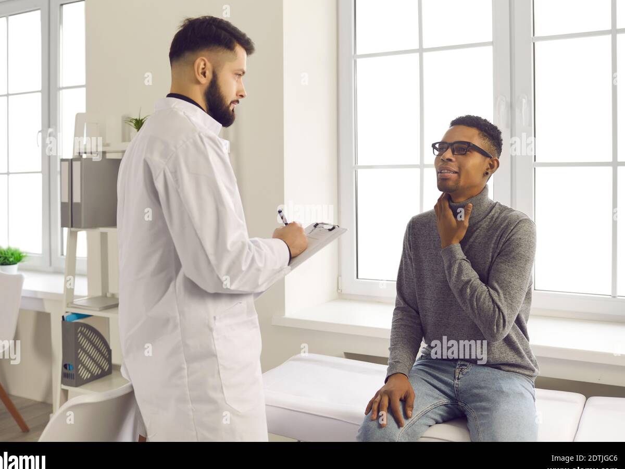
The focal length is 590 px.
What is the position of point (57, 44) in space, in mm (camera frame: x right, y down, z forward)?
(-1540, -1147, 3574)

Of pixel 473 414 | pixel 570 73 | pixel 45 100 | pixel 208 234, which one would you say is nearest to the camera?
pixel 208 234

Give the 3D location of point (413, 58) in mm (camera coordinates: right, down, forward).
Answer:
(438, -760, 2584)

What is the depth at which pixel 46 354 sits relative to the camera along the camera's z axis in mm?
3344

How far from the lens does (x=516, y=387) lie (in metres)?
1.50

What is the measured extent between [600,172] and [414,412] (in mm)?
1330

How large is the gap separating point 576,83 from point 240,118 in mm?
1333

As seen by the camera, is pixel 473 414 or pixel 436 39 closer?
pixel 473 414

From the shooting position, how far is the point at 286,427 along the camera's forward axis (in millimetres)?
1737

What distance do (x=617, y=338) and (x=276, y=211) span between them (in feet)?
4.35

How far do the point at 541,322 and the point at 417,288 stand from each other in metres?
0.82

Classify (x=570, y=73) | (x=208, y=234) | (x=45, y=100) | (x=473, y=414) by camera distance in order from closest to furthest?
(x=208, y=234) → (x=473, y=414) → (x=570, y=73) → (x=45, y=100)

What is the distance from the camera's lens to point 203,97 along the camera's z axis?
4.65 ft

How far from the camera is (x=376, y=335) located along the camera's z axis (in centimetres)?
220

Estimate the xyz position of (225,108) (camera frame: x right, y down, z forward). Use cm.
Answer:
(-21, -31, 144)

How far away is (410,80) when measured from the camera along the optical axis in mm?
2597

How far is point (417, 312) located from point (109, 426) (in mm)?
928

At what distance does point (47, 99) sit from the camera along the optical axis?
3.63 meters

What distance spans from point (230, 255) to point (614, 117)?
1706 mm

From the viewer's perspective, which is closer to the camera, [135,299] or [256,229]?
[135,299]

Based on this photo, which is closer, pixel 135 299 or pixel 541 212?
pixel 135 299

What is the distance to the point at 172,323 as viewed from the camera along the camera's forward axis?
1.31 m
